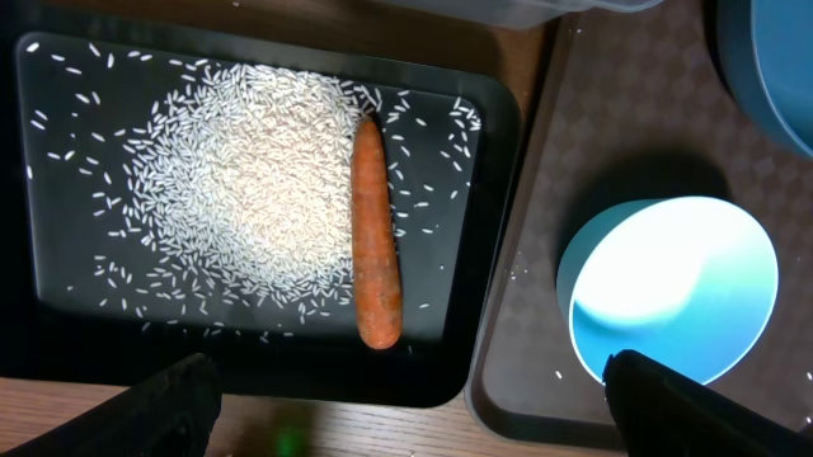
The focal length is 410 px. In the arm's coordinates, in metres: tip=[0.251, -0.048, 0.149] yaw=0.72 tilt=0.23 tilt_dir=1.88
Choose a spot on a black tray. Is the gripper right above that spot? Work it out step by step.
Black tray: pixel (80, 344)
Where the gripper would land: (385, 230)
Error right in the picture ≈ -0.184 m
Error up in the picture ≈ -0.075 m
Picture right, in the arm's axes = (cos(yaw), sin(yaw)) = (cos(0.72), sin(0.72)) = (0.752, 0.659)
Picture up, in the arm's axes = (-sin(yaw), cos(yaw)) = (-0.659, 0.752)
Move = error right × picture right + error up × picture up = -0.184 × (0.752, 0.659) + (-0.075) × (-0.659, 0.752) = (-0.089, -0.178) m
Goal = tip + move = (0.251, -0.048) + (-0.089, -0.178) = (0.162, -0.226) m
Distance to move = √((-0.089)² + (-0.178)²) = 0.199 m
Lined up (within 0.02 m)? 0.199 ≥ 0.02, so no
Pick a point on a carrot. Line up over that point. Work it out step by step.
Carrot: pixel (376, 274)
Where the gripper would land: (385, 230)
Error right in the picture ≈ -0.005 m
Error up in the picture ≈ -0.025 m
Picture right, in the arm's axes = (cos(yaw), sin(yaw)) = (cos(0.72), sin(0.72)) = (0.752, 0.659)
Picture up, in the arm's axes = (-sin(yaw), cos(yaw)) = (-0.659, 0.752)
Move = error right × picture right + error up × picture up = -0.005 × (0.752, 0.659) + (-0.025) × (-0.659, 0.752) = (0.013, -0.022) m
Goal = tip + move = (0.251, -0.048) + (0.013, -0.022) = (0.264, -0.070) m
Distance to move = √(0.013² + (-0.022)²) = 0.026 m
Lined up already (within 0.02 m)? 0.026 ≥ 0.02, so no
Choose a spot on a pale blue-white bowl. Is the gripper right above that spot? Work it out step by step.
Pale blue-white bowl: pixel (667, 279)
Where the gripper would land: (385, 230)
Error right in the picture ≈ 0.183 m
Error up in the picture ≈ -0.040 m
Picture right, in the arm's axes = (cos(yaw), sin(yaw)) = (cos(0.72), sin(0.72)) = (0.752, 0.659)
Picture up, in the arm's axes = (-sin(yaw), cos(yaw)) = (-0.659, 0.752)
Move = error right × picture right + error up × picture up = 0.183 × (0.752, 0.659) + (-0.040) × (-0.659, 0.752) = (0.164, 0.091) m
Goal = tip + move = (0.251, -0.048) + (0.164, 0.091) = (0.415, 0.043) m
Distance to move = √(0.164² + 0.091²) = 0.188 m
Lined up (within 0.02 m)? 0.188 ≥ 0.02, so no
